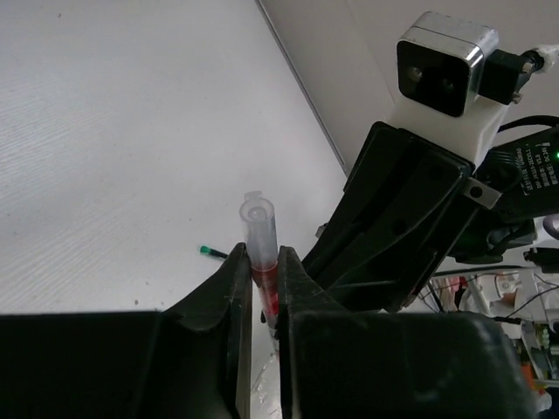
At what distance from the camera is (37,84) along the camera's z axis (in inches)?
14.07

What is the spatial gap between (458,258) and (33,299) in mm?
389

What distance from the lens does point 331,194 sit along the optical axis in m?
0.76

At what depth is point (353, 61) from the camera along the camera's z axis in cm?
76.2

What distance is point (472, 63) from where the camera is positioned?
5.96 inches

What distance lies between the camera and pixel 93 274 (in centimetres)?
35.7

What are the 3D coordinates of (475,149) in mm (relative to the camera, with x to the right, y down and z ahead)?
(99, -33, 173)

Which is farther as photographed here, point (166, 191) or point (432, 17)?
point (166, 191)

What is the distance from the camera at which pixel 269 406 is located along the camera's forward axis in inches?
19.44

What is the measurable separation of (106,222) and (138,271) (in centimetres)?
6.7

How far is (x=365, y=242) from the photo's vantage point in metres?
0.17

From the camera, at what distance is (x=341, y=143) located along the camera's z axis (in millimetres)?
879

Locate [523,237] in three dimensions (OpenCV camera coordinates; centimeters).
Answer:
(20.3, 2.0, 28.5)

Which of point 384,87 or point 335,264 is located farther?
point 384,87

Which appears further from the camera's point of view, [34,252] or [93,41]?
[93,41]

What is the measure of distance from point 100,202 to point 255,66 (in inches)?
16.25

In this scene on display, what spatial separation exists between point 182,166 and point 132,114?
9.0 centimetres
